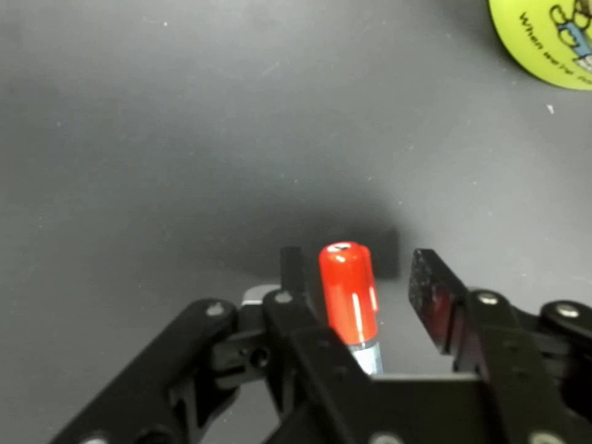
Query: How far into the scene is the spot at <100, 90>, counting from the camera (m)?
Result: 0.161 meters.
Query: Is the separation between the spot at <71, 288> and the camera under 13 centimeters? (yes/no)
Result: No.
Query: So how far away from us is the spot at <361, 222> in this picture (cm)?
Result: 17.7 centimeters.
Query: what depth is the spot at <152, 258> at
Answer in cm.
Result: 17.5 centimeters.
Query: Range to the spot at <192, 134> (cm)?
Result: 16.6 centimeters.
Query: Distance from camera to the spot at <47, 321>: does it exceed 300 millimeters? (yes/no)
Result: No.
